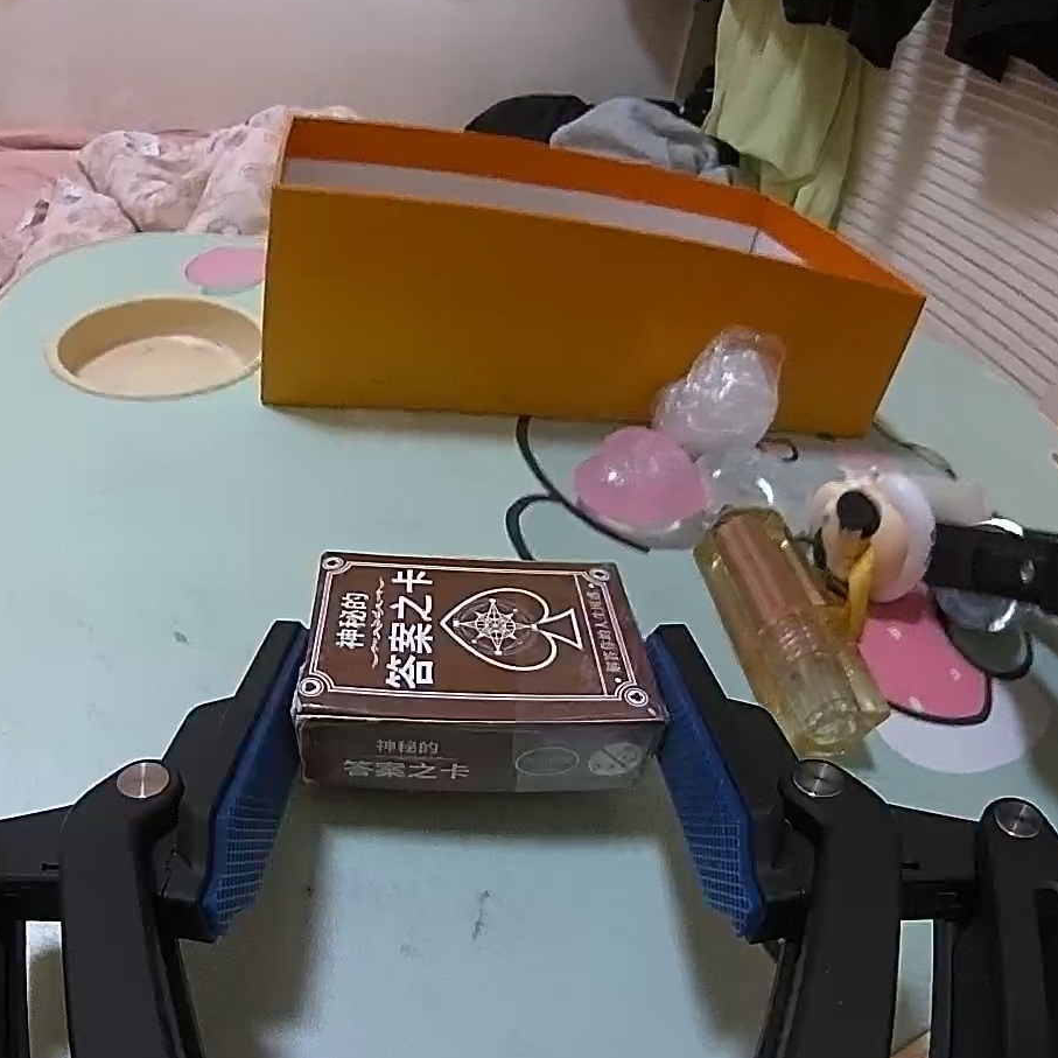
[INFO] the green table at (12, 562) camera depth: 13.7 centimeters
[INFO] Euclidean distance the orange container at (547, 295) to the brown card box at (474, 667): 12.9 centimeters
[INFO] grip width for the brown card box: 5.4 centimeters
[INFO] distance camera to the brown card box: 10.6 centimeters
